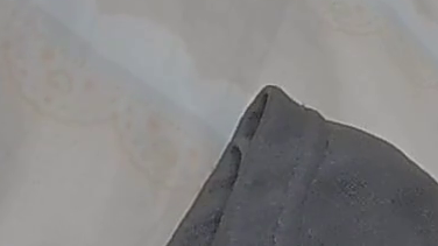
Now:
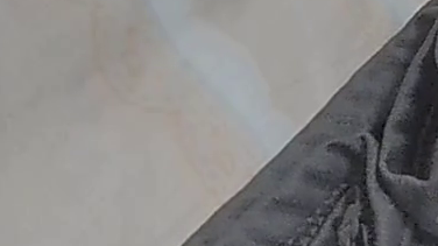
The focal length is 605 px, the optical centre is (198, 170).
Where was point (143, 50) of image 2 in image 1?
out of view
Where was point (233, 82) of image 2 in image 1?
out of view
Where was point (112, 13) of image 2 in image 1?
out of view
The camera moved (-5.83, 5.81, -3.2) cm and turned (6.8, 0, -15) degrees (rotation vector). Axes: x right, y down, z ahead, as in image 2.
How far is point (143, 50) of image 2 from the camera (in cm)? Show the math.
Same point in image 1: out of view, so can't triangulate
Estimated depth ≈ 12.6 cm
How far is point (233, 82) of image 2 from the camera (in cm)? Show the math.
Same point in image 1: out of view, so can't triangulate
Estimated depth ≈ 13.7 cm
